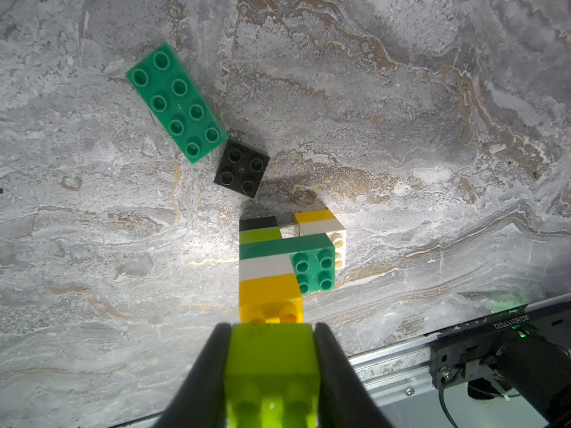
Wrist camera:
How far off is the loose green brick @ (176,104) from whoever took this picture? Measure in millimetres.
Roughly 148 mm.

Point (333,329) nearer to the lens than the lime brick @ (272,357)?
No.

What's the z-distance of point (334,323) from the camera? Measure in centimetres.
Roughly 26.6 cm.

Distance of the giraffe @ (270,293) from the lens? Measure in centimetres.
Roughly 12.8 cm.

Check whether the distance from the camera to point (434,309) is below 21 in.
Yes.

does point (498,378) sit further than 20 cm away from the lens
Yes.

